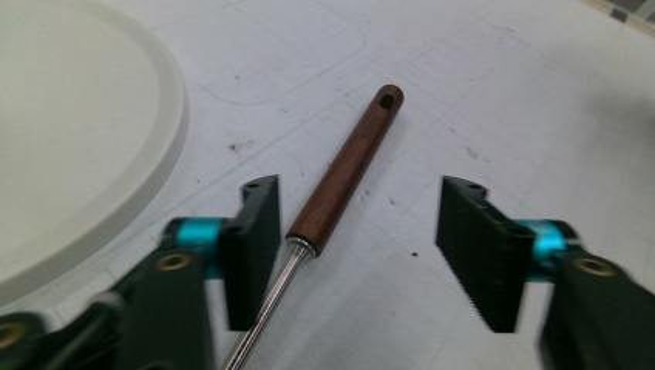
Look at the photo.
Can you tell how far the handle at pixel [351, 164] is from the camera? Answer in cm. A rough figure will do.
17 centimeters

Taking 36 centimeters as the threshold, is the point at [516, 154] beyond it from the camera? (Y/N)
N

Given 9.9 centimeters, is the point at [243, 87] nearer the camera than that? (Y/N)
N

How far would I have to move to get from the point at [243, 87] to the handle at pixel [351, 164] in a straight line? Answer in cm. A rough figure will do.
9 centimeters

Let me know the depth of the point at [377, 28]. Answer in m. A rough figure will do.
0.28 meters

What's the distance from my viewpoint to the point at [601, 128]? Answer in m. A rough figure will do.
0.27 meters

